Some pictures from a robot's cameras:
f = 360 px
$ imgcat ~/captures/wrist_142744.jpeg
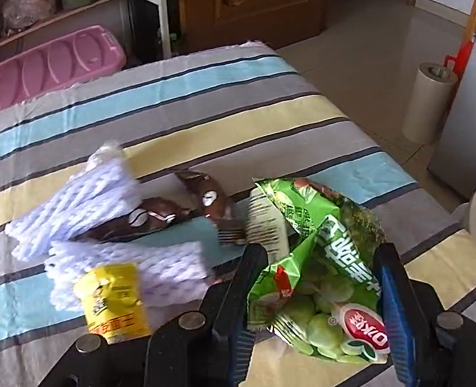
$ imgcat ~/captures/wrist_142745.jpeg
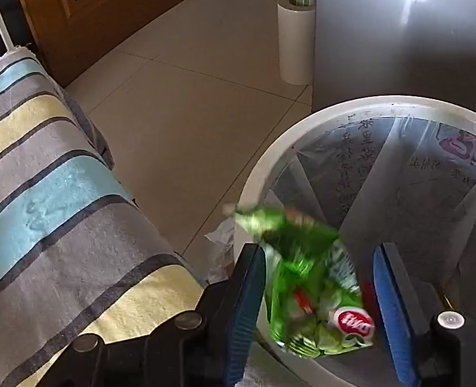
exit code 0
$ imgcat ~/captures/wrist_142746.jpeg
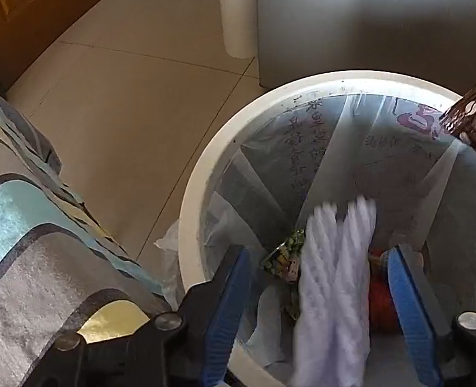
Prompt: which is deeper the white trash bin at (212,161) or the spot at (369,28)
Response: the spot at (369,28)

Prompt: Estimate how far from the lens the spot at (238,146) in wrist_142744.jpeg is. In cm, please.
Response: roughly 31.0 centimetres

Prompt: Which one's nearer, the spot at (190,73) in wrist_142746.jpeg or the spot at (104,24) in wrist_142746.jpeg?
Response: the spot at (190,73) in wrist_142746.jpeg

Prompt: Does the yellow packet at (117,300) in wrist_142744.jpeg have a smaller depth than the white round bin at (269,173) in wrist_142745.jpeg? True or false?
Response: true

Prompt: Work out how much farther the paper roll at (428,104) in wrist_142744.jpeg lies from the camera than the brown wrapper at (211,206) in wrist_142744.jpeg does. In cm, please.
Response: roughly 69.7 centimetres

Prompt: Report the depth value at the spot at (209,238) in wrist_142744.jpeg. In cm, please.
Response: roughly 24.7 centimetres

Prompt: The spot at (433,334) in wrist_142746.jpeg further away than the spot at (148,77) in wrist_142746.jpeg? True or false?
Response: false

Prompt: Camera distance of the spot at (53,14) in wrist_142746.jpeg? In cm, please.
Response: roughly 109.9 centimetres

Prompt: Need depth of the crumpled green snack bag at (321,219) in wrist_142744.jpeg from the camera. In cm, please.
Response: roughly 12.3 centimetres

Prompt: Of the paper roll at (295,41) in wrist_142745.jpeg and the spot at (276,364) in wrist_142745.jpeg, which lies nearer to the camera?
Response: the spot at (276,364) in wrist_142745.jpeg

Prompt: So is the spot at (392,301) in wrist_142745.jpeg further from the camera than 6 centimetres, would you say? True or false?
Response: true

